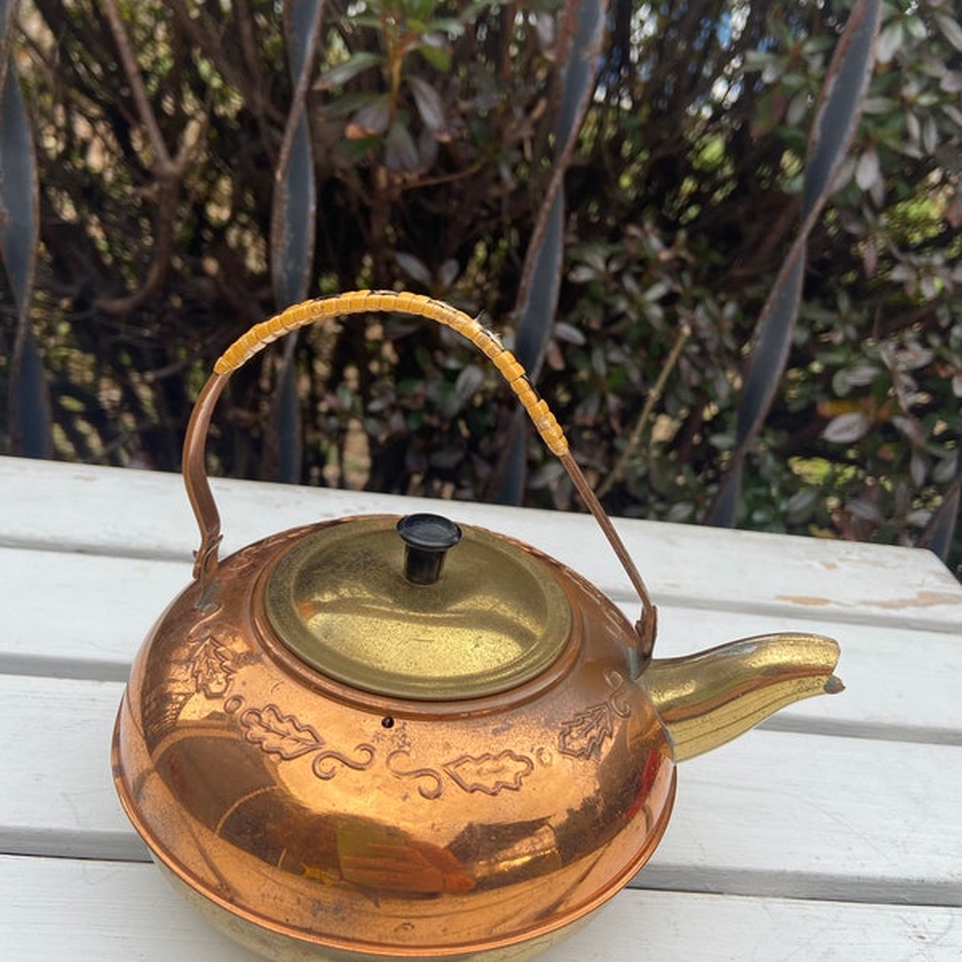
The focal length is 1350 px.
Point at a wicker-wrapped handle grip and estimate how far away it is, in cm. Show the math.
Pixel: (380, 307)
Edges: (204, 387), (576, 464)
Span in pixels = sqrt((576 - 204)**2 + (464 - 387)**2) = 380 px
Physical span ~ 12.3 cm
Distance from the camera = focal length * physical span / span in pixels = 1350 * 12.3 / 380 = 43.7 cm
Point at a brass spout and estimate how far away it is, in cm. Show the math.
Pixel: (738, 687)
Edges: (658, 711), (837, 653)
Span in pixels = sqrt((837 - 658)**2 + (711 - 653)**2) = 188 px
Physical span ~ 6.5 cm
Distance from the camera = focal length * physical span / span in pixels = 1350 * 6.5 / 188 = 46.7 cm
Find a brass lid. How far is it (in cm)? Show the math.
Pixel: (419, 619)
Edges: (265, 594), (569, 629)
Span in pixels = sqrt((569 - 265)**2 + (629 - 594)**2) = 306 px
Physical span ~ 10.0 cm
Distance from the camera = focal length * physical span / span in pixels = 1350 * 10.0 / 306 = 44.1 cm
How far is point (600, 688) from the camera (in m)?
0.450
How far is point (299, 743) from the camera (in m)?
0.416
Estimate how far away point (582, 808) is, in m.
0.428
